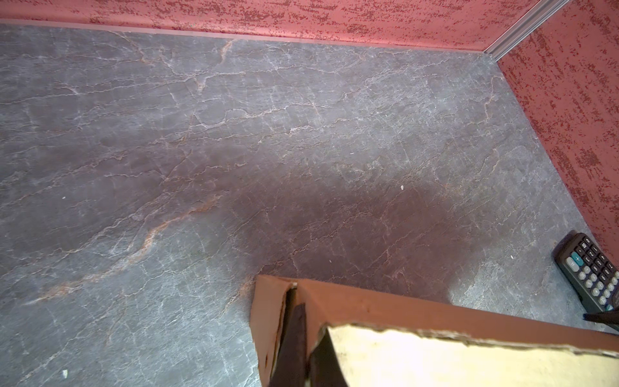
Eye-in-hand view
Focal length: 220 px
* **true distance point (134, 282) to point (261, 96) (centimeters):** 27
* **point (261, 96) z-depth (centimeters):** 33
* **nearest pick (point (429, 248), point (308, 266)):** point (308, 266)
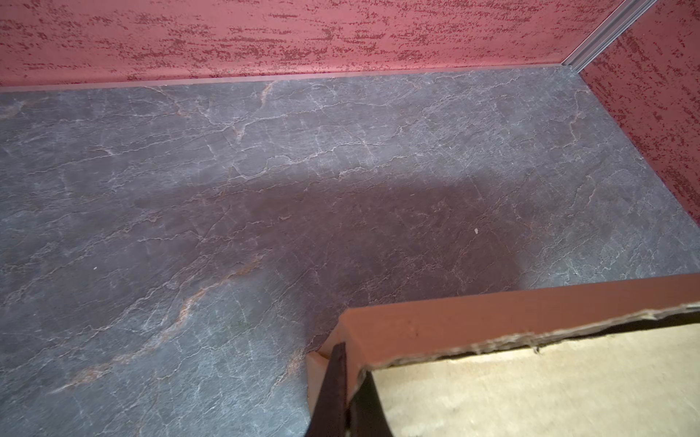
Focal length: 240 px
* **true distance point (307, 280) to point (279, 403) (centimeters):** 10
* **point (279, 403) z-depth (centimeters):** 22
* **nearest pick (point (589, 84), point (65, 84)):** point (65, 84)
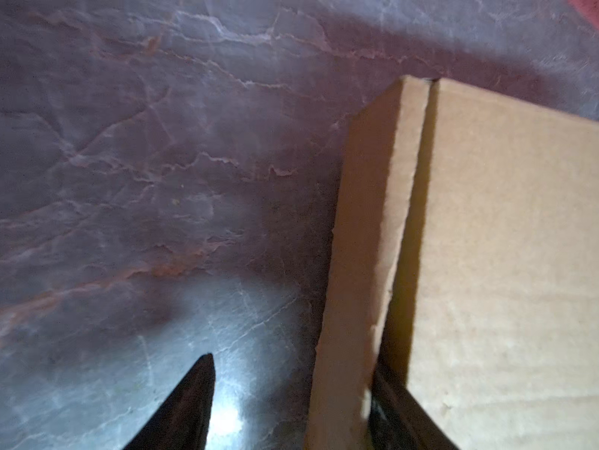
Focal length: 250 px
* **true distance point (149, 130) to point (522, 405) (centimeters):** 18
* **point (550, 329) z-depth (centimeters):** 11
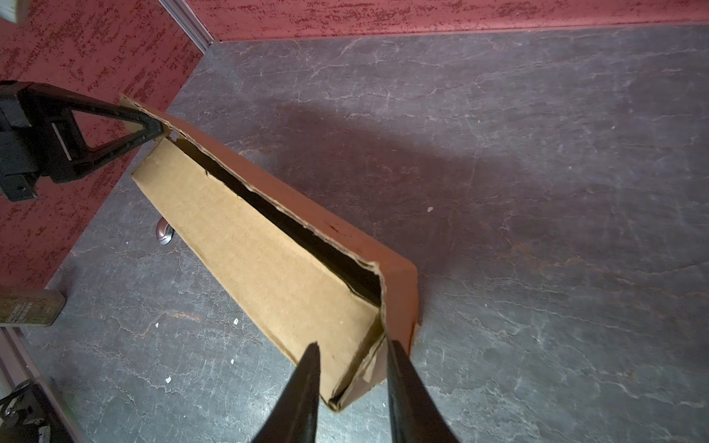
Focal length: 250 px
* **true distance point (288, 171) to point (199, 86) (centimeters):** 39
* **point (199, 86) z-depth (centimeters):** 59
